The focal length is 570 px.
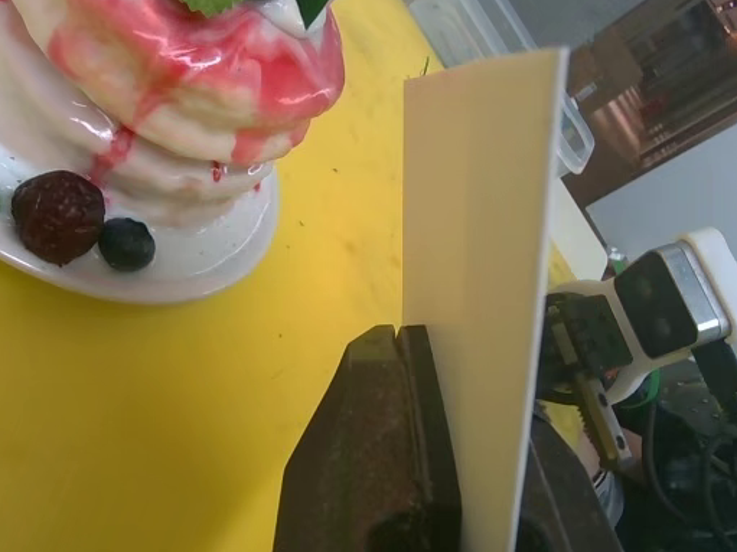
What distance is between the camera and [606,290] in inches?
10.00

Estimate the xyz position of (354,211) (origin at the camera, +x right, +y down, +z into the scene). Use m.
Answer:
(-0.007, -0.030, 0.260)

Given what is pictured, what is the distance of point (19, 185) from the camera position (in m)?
0.129

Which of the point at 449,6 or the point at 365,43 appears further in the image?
the point at 449,6

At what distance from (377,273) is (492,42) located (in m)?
0.327

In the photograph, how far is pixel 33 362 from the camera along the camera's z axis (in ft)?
0.431

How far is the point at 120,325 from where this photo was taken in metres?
0.153

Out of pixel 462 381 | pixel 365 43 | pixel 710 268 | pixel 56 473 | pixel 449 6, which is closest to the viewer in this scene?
pixel 462 381

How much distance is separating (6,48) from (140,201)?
0.042 meters

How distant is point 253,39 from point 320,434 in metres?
0.093

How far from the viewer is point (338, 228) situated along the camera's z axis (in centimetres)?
24.5

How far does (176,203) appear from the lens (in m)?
0.150

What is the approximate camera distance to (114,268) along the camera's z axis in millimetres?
138

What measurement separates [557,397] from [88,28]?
0.235 m

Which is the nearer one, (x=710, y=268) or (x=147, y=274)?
(x=147, y=274)

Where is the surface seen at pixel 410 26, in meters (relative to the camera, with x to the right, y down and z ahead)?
(0.033, -0.199, 0.455)

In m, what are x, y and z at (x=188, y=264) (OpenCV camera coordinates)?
(-0.050, -0.003, 0.156)

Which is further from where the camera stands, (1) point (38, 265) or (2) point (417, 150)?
(1) point (38, 265)

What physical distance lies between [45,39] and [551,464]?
0.396ft

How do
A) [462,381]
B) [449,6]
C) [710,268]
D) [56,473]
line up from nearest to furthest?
[462,381]
[56,473]
[710,268]
[449,6]

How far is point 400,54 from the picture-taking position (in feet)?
1.332

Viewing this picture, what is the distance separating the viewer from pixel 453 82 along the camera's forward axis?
0.068 meters

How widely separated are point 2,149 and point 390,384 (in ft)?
0.375
